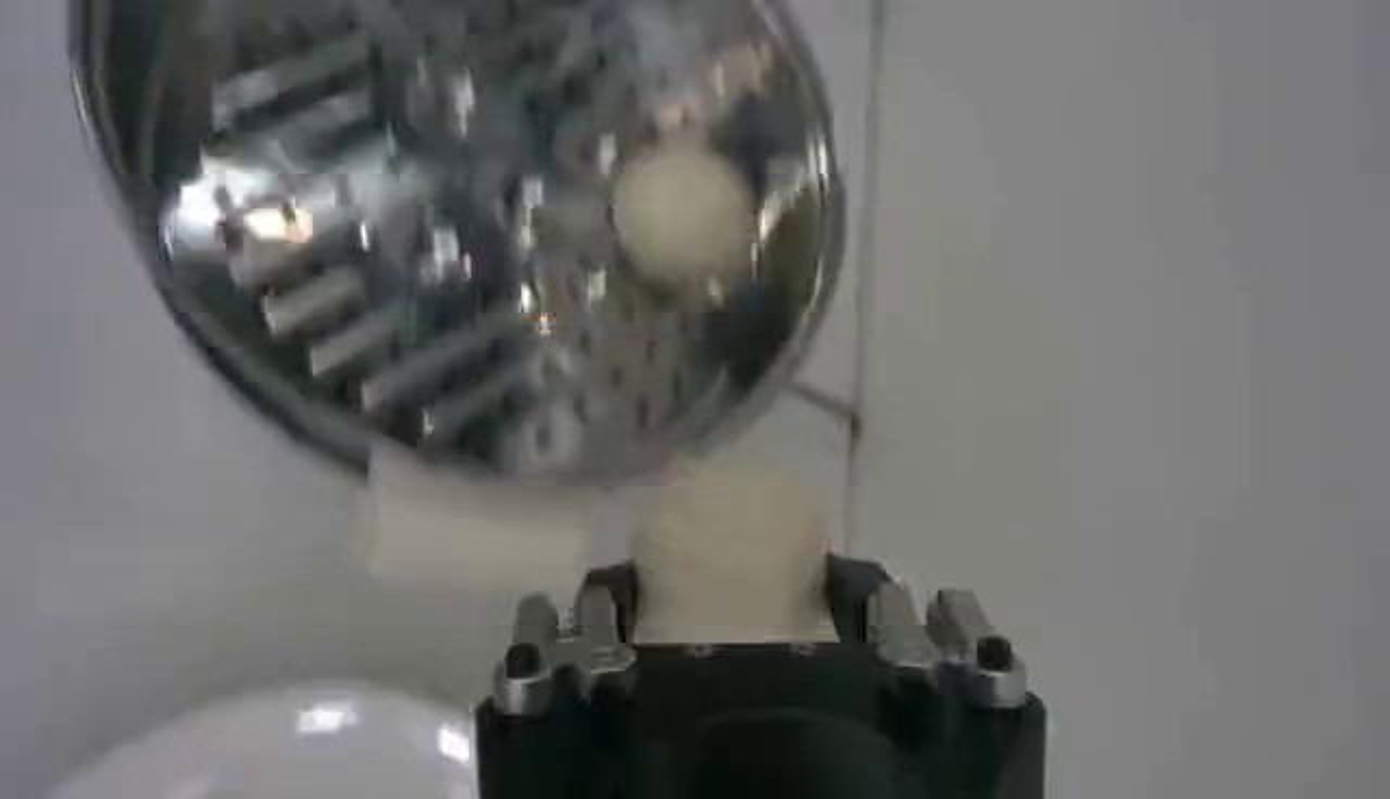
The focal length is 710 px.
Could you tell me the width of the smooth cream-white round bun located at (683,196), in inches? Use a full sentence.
Width-wise, the smooth cream-white round bun located at (683,196) comes in at 2.7 inches.
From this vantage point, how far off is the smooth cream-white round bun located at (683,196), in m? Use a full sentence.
The distance between the lens and the smooth cream-white round bun located at (683,196) is 0.343 metres.
